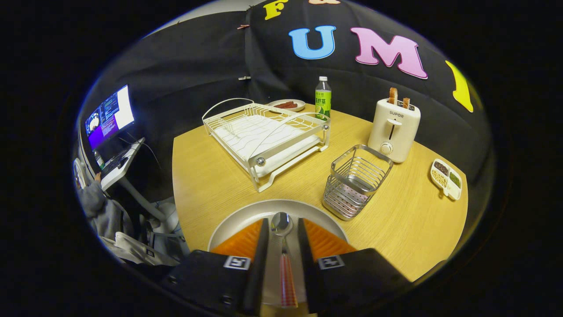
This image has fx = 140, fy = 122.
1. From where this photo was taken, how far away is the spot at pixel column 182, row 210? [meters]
0.239 meters.
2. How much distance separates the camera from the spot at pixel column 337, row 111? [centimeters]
66.3 centimeters.
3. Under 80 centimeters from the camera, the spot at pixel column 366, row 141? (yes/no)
Yes.
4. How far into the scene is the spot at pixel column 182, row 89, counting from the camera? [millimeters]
691 millimeters.
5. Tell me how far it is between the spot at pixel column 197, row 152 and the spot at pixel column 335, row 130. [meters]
0.505 meters.
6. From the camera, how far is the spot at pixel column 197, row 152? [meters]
0.445 meters.
